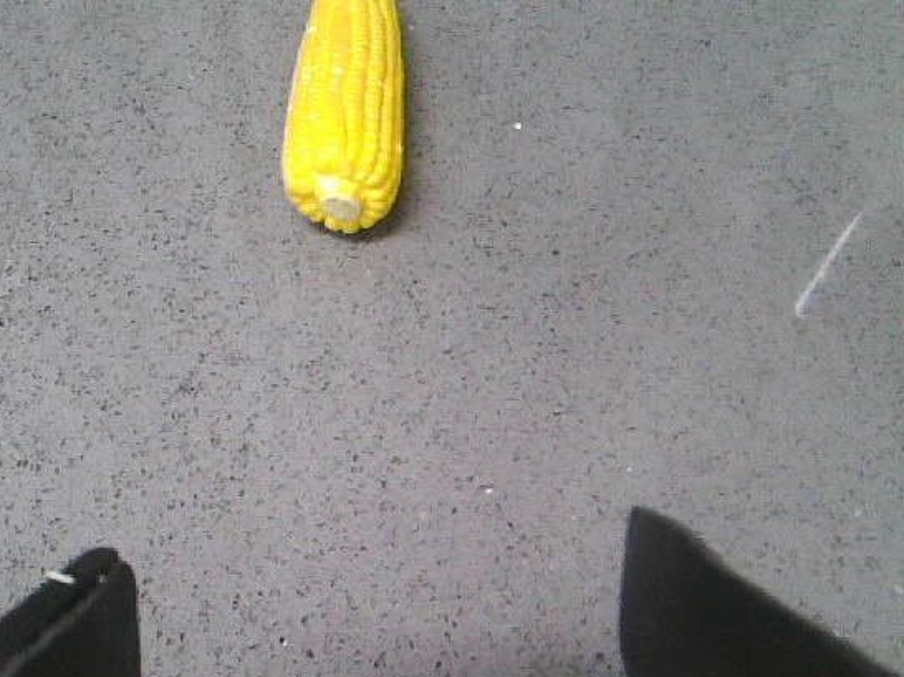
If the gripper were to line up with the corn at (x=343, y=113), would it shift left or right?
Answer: Left.
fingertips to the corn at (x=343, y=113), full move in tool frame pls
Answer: 1.5 cm left, 5.5 cm up, 25.7 cm forward.
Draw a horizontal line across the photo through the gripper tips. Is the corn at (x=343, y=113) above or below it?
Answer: Above.
